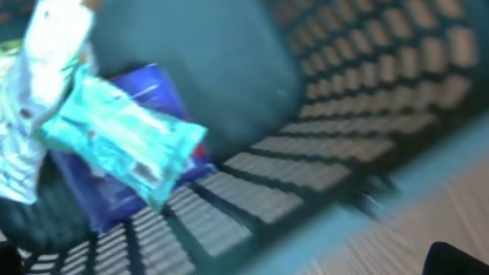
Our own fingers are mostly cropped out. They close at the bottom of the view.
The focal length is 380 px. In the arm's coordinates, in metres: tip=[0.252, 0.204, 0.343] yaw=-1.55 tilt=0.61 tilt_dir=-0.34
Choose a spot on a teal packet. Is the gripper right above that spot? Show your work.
Teal packet: at (126, 134)
Spot straight below the gripper: (144, 197)
Offset right in the picture ≈ -0.018 m
Offset up in the picture ≈ 0.054 m
Picture right, in the arm's axes = (cos(yaw), sin(yaw)) = (cos(-1.55), sin(-1.55)) = (0.021, -1.000)
Picture up, in the arm's axes = (-sin(yaw), cos(yaw)) = (1.000, 0.021)
Move = offset right × picture right + offset up × picture up = -0.018 × (0.021, -1.000) + 0.054 × (1.000, 0.021) = (0.054, 0.019) m
New position = tip + move = (0.252, 0.204) + (0.054, 0.019) = (0.306, 0.223) m
Length of the move = √(0.054² + 0.019²) = 0.057 m
Lined up (within 0.02 m)? 0.057 ≥ 0.02, so no
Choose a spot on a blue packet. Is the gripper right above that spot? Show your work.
Blue packet: at (136, 181)
Spot straight below the gripper: (144, 197)
Offset right in the picture ≈ -0.007 m
Offset up in the picture ≈ 0.014 m
Picture right, in the arm's axes = (cos(yaw), sin(yaw)) = (cos(-1.55), sin(-1.55)) = (0.021, -1.000)
Picture up, in the arm's axes = (-sin(yaw), cos(yaw)) = (1.000, 0.021)
Move = offset right × picture right + offset up × picture up = -0.007 × (0.021, -1.000) + 0.014 × (1.000, 0.021) = (0.014, 0.007) m
New position = tip + move = (0.252, 0.204) + (0.014, 0.007) = (0.266, 0.211) m
Length of the move = √(0.014² + 0.007²) = 0.016 m
Lined up (within 0.02 m)? 0.016 < 0.02, so yes
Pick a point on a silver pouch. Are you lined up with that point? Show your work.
Silver pouch: at (26, 93)
Spot straight below the gripper: (144, 197)
Offset right in the picture ≈ -0.102 m
Offset up in the picture ≈ 0.087 m
Picture right, in the arm's axes = (cos(yaw), sin(yaw)) = (cos(-1.55), sin(-1.55)) = (0.021, -1.000)
Picture up, in the arm's axes = (-sin(yaw), cos(yaw)) = (1.000, 0.021)
Move = offset right × picture right + offset up × picture up = -0.102 × (0.021, -1.000) + 0.087 × (1.000, 0.021) = (0.085, 0.104) m
New position = tip + move = (0.252, 0.204) + (0.085, 0.104) = (0.337, 0.308) m
Length of the move = √(0.085² + 0.104²) = 0.134 m
Lined up (within 0.02 m)? 0.134 ≥ 0.02, so no
